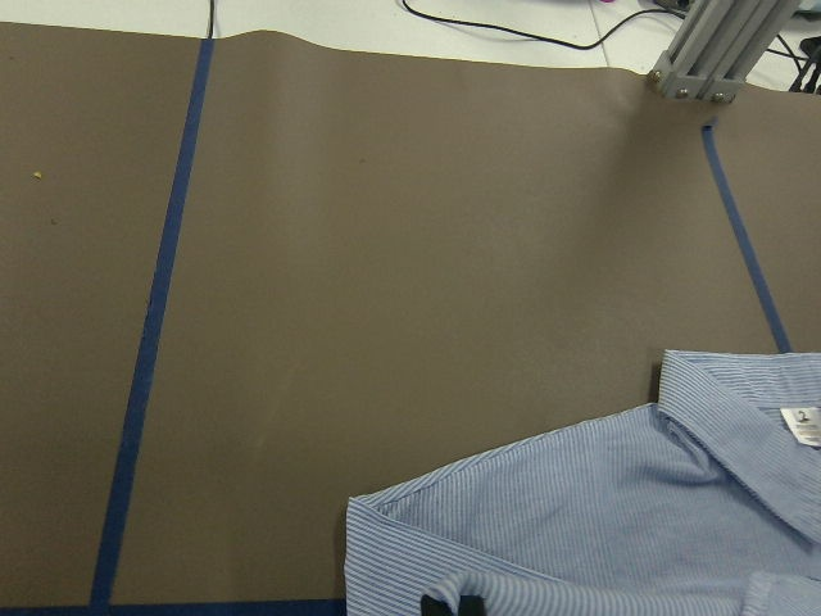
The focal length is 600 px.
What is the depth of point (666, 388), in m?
0.36
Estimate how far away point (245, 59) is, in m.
0.45
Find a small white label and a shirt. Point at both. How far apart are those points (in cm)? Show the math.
Small white label: at (802, 420), depth ≈ 36.4 cm
Shirt: at (676, 506), depth ≈ 32.9 cm
Gap in the image plane ≈ 10.2 cm
Depth gap = 36.4 - 32.9 = 3.5 cm
Total distance = √(gap in the image plane² + depth gap²) = √(10.2² + 3.5²) = 10.8 cm
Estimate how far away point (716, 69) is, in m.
0.47
